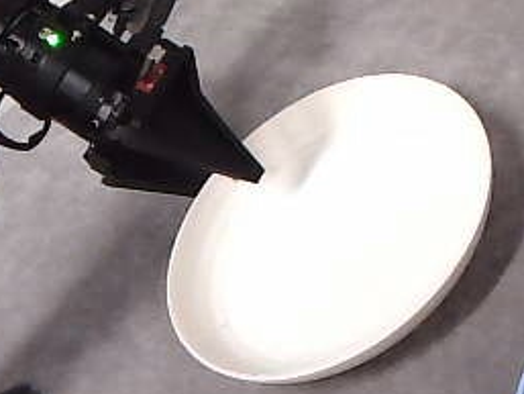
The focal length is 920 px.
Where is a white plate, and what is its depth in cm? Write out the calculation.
Pixel: (302, 270)
Opposite edges: (202, 360), (461, 101)
Span in the image = sqrt((461 - 202)**2 + (360 - 101)**2) = 366 px
Actual span ~ 19.1 cm
Distance = focal length * actual span / span in the image = 920 * 19.1 / 366 = 48.0 cm
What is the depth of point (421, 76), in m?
0.56
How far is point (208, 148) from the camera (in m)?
0.51
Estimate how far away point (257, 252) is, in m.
0.53
